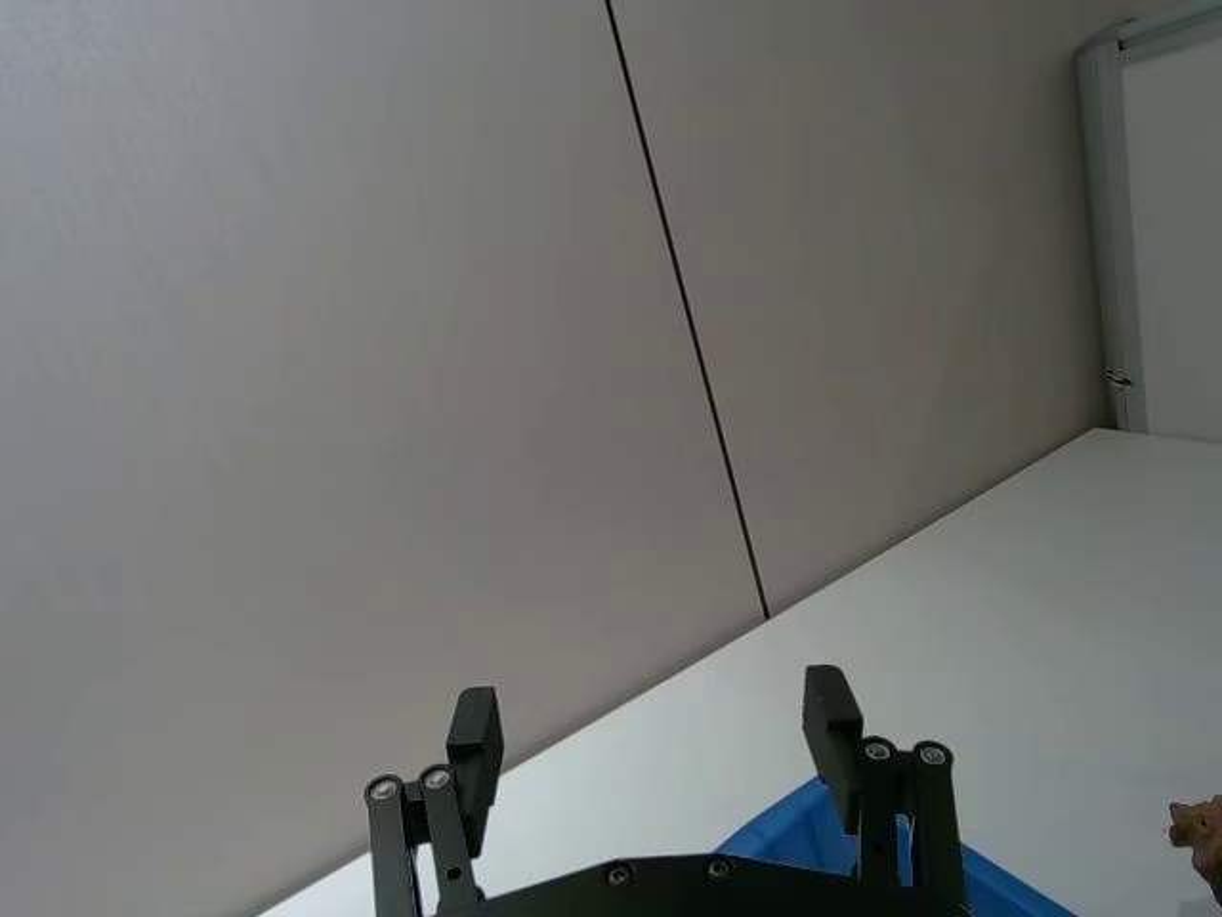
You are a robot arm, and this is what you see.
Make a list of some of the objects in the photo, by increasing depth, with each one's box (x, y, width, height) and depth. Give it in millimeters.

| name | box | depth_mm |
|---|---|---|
| blue plastic bin | [720, 779, 353, 138] | 331 |
| whiteboard | [1079, 2, 143, 439] | 611 |

